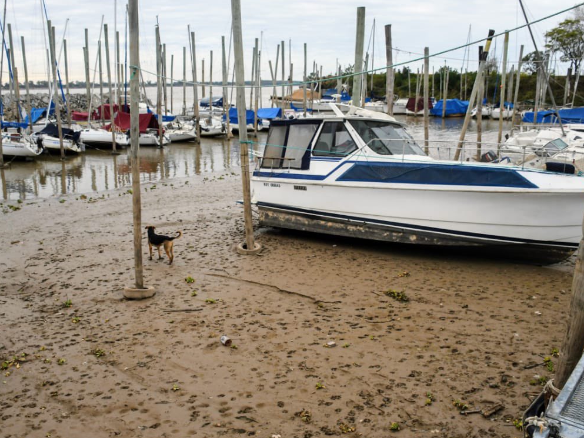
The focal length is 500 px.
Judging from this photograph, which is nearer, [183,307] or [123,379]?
[123,379]

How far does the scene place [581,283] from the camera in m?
4.00

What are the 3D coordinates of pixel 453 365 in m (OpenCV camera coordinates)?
(1.75, 1.59, 5.47)

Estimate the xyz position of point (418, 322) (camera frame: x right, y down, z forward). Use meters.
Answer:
(1.65, 1.35, 6.56)

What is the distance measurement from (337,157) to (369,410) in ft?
19.7

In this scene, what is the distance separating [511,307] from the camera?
22.9ft

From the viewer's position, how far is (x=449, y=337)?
611 centimetres

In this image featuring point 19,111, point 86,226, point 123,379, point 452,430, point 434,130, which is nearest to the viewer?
point 452,430

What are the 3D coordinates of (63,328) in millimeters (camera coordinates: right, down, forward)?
(-3069, 1470, 6621)

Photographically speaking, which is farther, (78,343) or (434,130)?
(434,130)

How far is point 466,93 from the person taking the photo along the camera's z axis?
64250 mm

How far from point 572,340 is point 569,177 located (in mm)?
4731

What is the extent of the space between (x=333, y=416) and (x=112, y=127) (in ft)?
89.2

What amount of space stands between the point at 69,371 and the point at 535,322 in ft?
18.8

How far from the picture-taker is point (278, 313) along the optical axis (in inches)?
274

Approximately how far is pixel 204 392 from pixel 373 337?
222 cm

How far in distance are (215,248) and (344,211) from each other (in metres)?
2.73

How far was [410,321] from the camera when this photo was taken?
6.60 meters

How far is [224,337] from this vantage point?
611 centimetres

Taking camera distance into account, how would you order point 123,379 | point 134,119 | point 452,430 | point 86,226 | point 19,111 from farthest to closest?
point 19,111, point 86,226, point 134,119, point 123,379, point 452,430

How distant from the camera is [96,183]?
19.7 metres

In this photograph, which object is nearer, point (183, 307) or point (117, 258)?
point (183, 307)

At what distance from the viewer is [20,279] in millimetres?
8636
